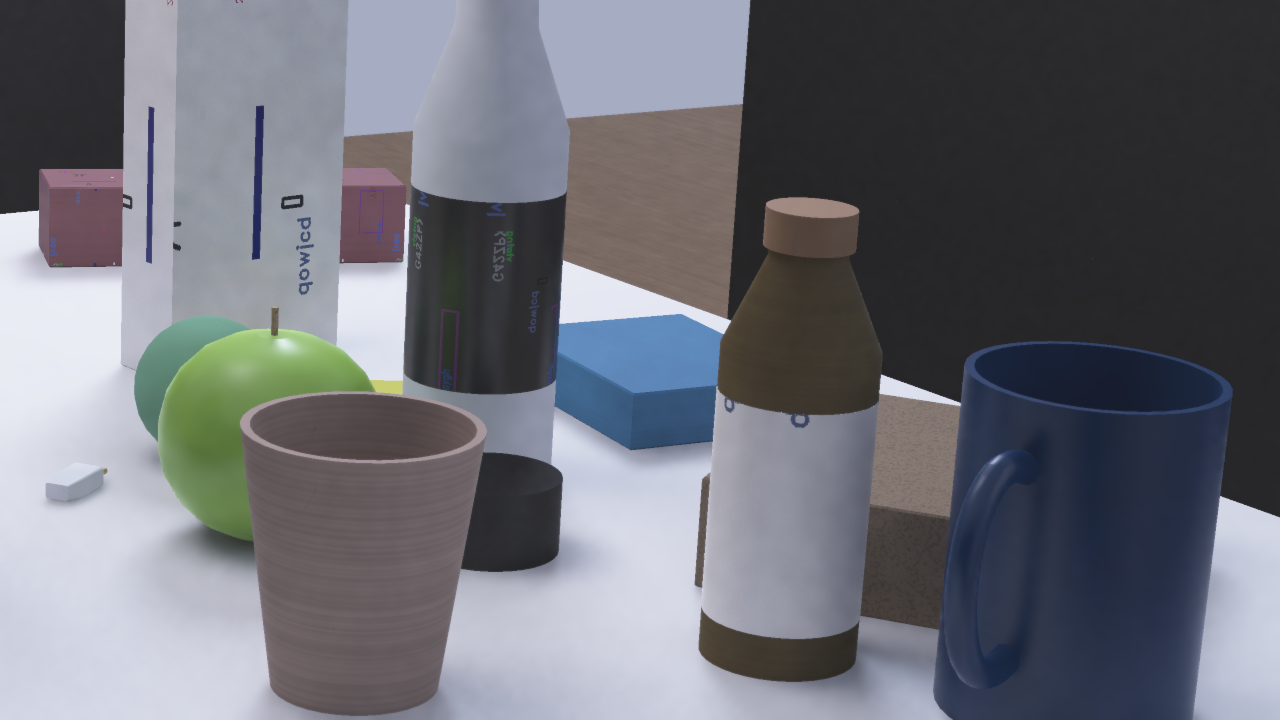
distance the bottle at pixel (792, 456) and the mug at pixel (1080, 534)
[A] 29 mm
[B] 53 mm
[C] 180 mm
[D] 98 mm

D

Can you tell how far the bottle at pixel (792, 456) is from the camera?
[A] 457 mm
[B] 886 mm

B

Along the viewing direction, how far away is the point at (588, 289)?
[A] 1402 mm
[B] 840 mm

A

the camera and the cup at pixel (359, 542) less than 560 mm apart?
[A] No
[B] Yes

A

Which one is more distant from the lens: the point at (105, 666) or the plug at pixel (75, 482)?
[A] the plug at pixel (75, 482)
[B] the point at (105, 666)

A

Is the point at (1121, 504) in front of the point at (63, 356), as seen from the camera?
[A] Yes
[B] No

A

